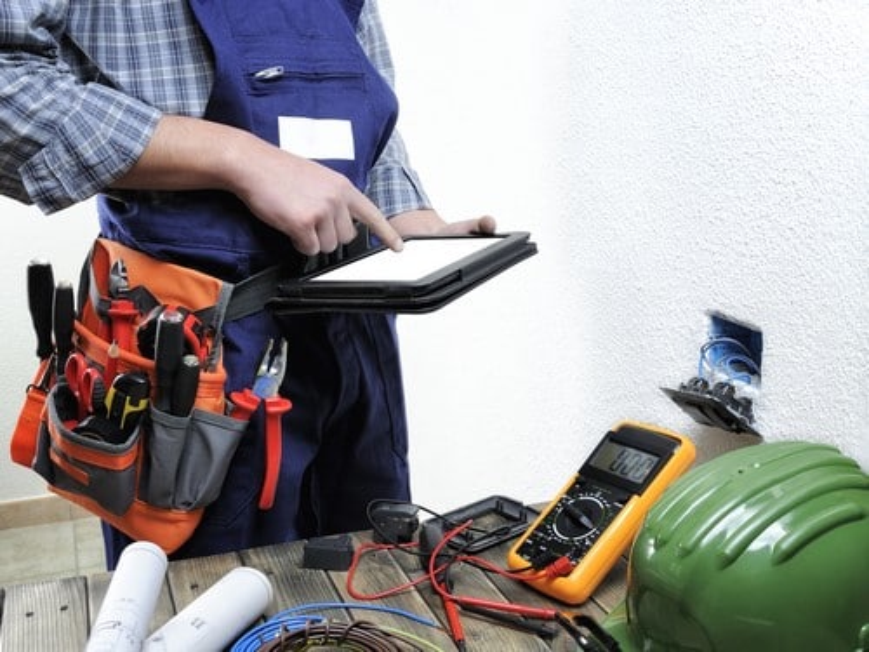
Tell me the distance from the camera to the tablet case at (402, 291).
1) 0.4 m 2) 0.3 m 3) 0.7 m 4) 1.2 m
4) 1.2 m
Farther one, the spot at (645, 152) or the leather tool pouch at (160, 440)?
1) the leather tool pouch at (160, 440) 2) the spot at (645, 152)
2) the spot at (645, 152)
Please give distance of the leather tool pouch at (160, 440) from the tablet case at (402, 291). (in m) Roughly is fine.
0.3 m.
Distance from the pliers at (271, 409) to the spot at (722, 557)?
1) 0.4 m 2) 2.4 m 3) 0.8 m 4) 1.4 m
1) 0.4 m
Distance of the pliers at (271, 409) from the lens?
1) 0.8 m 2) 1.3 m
2) 1.3 m
